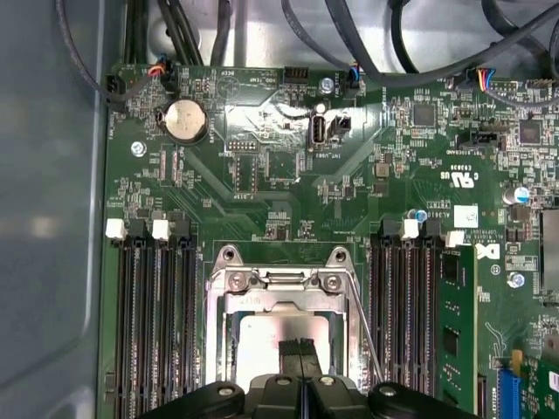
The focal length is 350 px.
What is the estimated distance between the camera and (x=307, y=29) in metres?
0.193

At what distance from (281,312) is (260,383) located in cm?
5.5

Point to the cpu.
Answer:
(258, 345)

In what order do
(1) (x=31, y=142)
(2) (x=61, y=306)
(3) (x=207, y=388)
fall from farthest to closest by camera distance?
(2) (x=61, y=306) → (1) (x=31, y=142) → (3) (x=207, y=388)

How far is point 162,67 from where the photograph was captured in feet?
0.514

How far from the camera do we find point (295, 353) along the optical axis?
141 millimetres

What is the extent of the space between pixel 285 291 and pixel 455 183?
10.4 centimetres

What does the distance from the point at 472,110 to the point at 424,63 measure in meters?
0.039

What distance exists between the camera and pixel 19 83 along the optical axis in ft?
0.374

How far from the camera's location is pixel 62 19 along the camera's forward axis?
134mm

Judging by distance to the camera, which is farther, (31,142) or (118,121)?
(118,121)

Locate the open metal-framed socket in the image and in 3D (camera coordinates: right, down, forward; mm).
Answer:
(279, 283), at (1, 34, 167)

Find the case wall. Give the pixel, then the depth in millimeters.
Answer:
(52, 219), 134 millimeters

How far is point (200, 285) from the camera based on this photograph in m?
0.170

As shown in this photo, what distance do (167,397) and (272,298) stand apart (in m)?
0.071

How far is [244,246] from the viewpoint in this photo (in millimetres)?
173

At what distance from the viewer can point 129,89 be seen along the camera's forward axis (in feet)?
0.568

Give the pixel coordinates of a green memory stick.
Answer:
(458, 324)

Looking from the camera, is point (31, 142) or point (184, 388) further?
point (184, 388)

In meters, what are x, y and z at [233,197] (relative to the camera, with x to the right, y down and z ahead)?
(-0.022, -0.008, 0.174)

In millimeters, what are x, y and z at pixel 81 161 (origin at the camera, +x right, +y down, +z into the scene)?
(-88, -23, 155)
